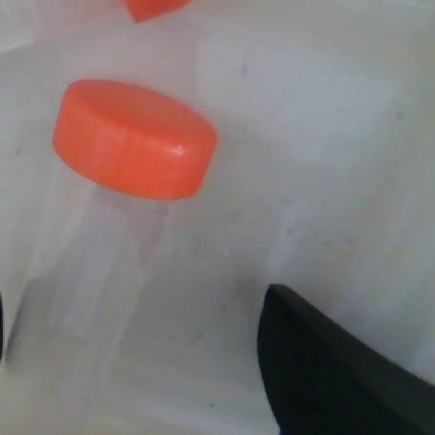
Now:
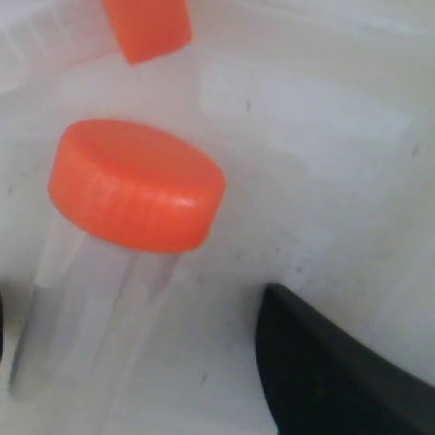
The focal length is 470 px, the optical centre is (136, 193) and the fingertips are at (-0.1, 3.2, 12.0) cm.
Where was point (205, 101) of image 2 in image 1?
[201, 67]
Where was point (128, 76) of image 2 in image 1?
[132, 39]
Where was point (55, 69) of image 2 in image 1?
[65, 29]
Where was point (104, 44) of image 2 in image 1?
[111, 6]
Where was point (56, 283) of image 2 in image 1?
[56, 235]
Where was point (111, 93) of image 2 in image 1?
[116, 56]
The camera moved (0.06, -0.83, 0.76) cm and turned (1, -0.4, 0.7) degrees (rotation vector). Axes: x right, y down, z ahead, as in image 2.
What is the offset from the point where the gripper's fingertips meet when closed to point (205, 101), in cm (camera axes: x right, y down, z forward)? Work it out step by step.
In image 1: (201, 67)
Lens distortion: small
Corrected for the turn = (201, 67) rotated by (-1, 0.4, -0.7) degrees = (203, 75)
Parallax in y = 75 - 101 = -26 px
Pixels from centre = 75 - 193 = -118 px
Depth = (focal length * move down - pixels from centre * move ahead) / parallax = (470 * (-0.83) - (-118) * 0.76) / (-26) = (-390.1 - (-89.68)) / (-26) = -300.42 / (-26) = 11.6 cm
Right of the camera = (x - centre x) * depth / focal length = (205 - 136) * 11.6 / 470 = 1.7 cm
Down from the camera = (y - centre y) * depth / focal length = (101 - 193) * 11.6 / 470 = -2.3 cm
Offset = (right, down, depth) - fingertips = (1.7, -2.3, 11.6) - (-0.1, 3.2, 12.0) = (1.8, -5.5, -0.4) cm
Would the fingertips close on that exact spot? no
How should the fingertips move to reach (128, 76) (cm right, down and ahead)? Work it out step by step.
In image 1: (132, 39)
Lens distortion: small
Corrected for the turn = (132, 39) rotated by (-1, 0.4, -0.7) degrees = (133, 48)
Parallax in y = 48 - 76 = -28 px
Pixels from centre = 48 - 193 = -145 px
Depth = (focal length * move down - pixels from centre * move ahead) / parallax = (470 * (-0.83) - (-145) * 0.76) / (-28) = (-390.1 - (-110.2)) / (-28) = -279.9 / (-28) = 10.0 cm
Right of the camera = (x - centre x) * depth / focal length = (128 - 136) * 10.0 / 470 = -0.2 cm
Down from the camera = (y - centre y) * depth / focal length = (76 - 193) * 10.0 / 470 = -2.5 cm
Offset = (right, down, depth) - fingertips = (-0.2, -2.5, 10.0) - (-0.1, 3.2, 12.0) = (-0.1, -5.7, -2.0) cm
Would the fingertips close on that exact spot? no
